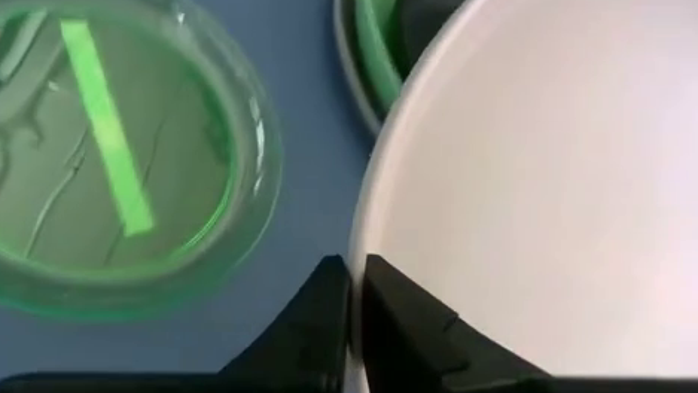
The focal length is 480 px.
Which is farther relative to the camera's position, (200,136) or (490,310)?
(200,136)

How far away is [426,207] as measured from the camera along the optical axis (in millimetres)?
122

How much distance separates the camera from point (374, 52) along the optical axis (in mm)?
270

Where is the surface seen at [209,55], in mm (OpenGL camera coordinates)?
(-71, 71, -236)

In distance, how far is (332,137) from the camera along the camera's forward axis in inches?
10.61

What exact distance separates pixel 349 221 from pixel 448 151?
139 millimetres

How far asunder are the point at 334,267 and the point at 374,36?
0.657 feet

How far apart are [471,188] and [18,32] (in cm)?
18.4

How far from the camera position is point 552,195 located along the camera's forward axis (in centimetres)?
14.1

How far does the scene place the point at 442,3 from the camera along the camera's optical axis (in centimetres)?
35.1

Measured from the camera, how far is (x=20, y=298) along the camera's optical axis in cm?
15.2

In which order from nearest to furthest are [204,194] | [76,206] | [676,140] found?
[676,140], [76,206], [204,194]

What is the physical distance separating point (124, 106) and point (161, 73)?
0.088 ft

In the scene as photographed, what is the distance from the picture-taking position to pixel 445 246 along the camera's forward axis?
12.6 cm

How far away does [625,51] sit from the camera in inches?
5.46

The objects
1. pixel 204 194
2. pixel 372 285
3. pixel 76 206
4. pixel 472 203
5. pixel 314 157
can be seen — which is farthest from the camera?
pixel 314 157

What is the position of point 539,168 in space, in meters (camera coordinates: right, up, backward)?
(0.052, 0.008, -0.137)

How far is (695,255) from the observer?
0.518 feet

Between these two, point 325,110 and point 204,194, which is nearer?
point 204,194

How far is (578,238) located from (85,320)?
0.536 feet

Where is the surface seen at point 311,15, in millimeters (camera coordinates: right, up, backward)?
(-24, 111, -295)

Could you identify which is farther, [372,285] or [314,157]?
[314,157]

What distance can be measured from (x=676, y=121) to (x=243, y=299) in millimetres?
166
